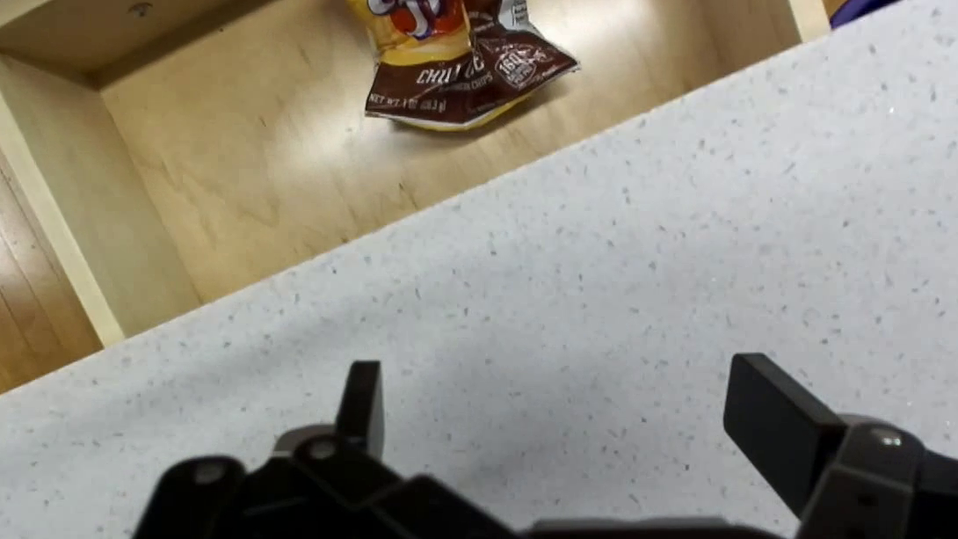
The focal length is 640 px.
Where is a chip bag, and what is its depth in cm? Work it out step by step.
Location: (466, 55)
Endpoints: (378, 65), (577, 65)
Size in the image = 577 - 378 = 199 px
Actual size ~ 10.8 cm
Depth = focal length * actual size / size in the image = 640 * 10.8 / 199 = 34.7 cm
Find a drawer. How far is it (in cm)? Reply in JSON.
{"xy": [204, 163], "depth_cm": 40.0}
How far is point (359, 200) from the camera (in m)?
0.395
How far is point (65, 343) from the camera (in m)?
1.253
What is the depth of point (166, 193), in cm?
40.5
